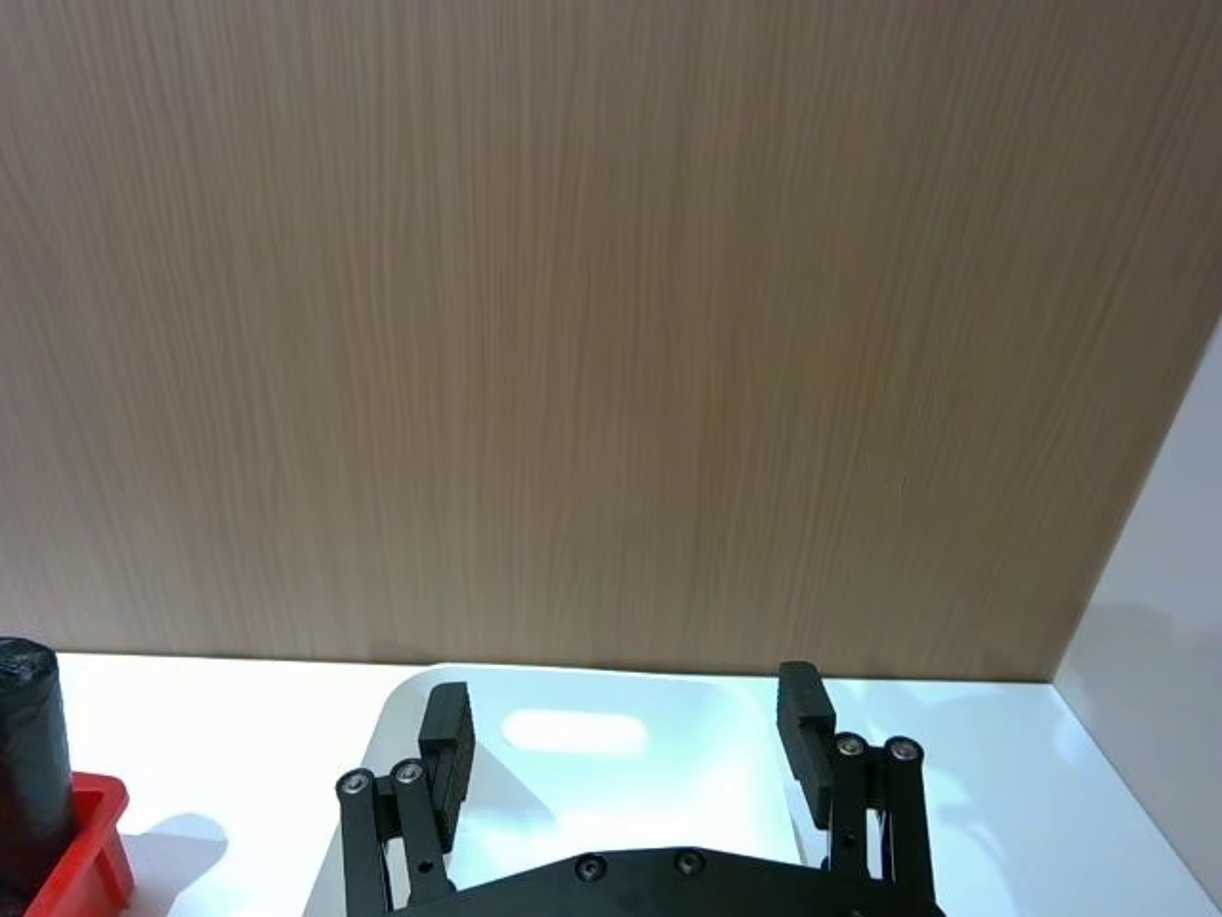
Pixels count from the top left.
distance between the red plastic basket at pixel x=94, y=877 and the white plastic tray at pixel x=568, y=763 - 24.0 cm
